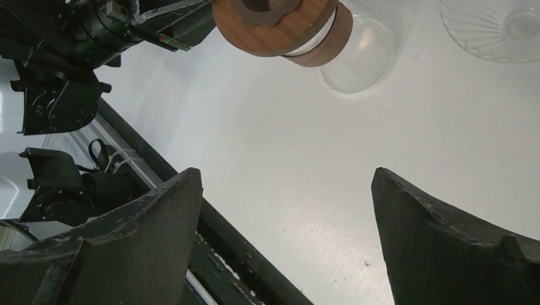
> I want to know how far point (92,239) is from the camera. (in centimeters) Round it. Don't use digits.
eight centimetres
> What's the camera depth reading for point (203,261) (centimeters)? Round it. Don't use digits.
forty-six centimetres
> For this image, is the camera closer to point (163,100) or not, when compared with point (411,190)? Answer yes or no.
no
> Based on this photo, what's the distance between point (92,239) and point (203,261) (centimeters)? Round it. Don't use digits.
forty centimetres
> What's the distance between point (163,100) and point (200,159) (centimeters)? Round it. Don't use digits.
twelve centimetres
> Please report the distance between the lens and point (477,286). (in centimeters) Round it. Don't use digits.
seven centimetres
